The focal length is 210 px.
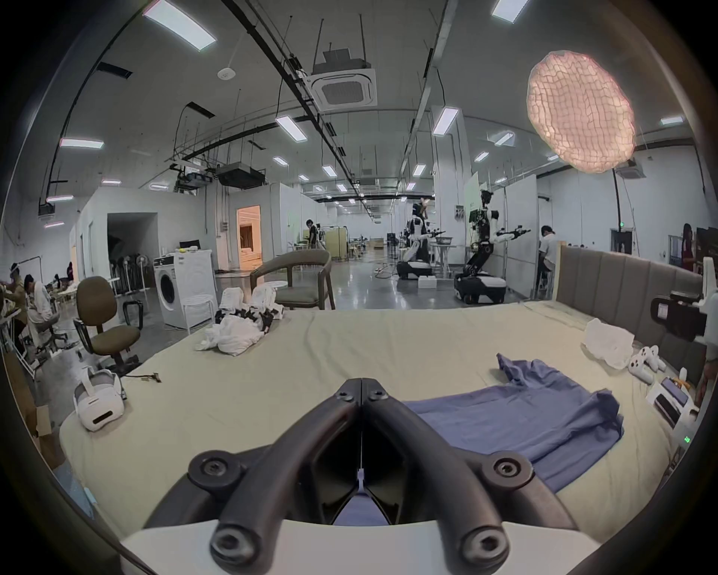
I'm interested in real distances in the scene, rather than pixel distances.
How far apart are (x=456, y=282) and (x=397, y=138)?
19.933 ft

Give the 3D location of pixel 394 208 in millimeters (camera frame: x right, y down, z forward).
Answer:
(1321, -2970, 7513)

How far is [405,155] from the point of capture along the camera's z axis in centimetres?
649.5

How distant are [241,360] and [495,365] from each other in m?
0.777

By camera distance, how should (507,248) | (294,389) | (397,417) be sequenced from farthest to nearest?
1. (507,248)
2. (294,389)
3. (397,417)

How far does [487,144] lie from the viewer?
5321mm

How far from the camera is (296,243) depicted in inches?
290.66

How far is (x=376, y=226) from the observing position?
7.821 metres

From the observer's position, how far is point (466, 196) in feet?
12.941

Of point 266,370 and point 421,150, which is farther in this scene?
point 421,150

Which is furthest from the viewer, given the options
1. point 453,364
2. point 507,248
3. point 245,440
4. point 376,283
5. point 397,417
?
point 376,283

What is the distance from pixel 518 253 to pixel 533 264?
1.546 feet

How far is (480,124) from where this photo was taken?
4778mm

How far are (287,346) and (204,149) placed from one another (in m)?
6.332

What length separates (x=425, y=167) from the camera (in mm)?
6212

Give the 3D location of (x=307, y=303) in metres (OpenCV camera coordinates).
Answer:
(-0.344, 0.100, 1.379)

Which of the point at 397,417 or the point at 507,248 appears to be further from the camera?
the point at 507,248

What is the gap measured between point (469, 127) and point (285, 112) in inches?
217.95

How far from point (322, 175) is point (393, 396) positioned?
8578 mm

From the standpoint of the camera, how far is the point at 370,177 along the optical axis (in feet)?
25.827

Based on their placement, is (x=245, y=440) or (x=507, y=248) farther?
(x=507, y=248)

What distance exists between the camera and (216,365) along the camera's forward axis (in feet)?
1.809

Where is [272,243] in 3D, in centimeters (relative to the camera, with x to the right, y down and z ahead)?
(-299.9, -153.6, 682.0)
